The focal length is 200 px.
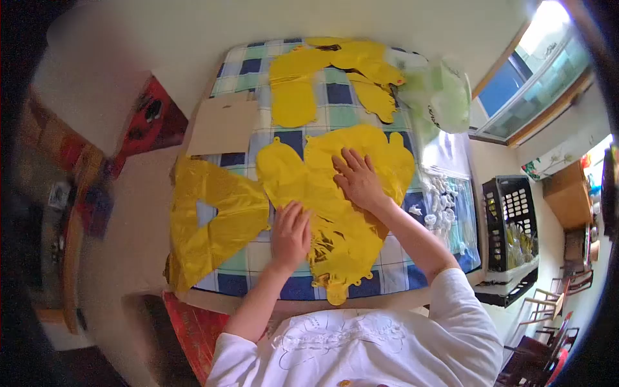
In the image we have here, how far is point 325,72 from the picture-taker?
1.850ft

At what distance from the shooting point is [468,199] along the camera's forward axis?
0.47 metres

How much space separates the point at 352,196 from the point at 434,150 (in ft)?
0.95

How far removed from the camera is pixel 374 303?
1.222 ft

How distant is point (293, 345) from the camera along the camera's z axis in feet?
0.80

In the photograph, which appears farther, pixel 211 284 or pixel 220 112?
pixel 220 112

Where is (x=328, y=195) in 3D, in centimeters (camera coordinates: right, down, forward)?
(3.1, 0.7, 45.5)

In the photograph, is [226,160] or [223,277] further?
[226,160]

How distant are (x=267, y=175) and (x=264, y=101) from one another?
230mm

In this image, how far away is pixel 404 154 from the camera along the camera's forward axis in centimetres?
47.8

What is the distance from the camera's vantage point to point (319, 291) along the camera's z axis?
387 mm

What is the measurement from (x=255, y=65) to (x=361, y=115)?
16.38 inches

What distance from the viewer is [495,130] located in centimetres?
155.7

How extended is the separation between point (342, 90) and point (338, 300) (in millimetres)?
563

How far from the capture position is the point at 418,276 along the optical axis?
0.40 m

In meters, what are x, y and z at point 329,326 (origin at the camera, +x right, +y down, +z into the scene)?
(0.028, 0.255, 0.314)

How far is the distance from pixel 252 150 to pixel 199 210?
0.20 metres

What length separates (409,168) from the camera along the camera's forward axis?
0.47 m

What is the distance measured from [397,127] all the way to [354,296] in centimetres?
44.5

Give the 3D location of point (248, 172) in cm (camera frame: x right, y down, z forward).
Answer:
(-15.9, -4.7, 45.8)

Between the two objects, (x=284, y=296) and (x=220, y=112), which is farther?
(x=220, y=112)
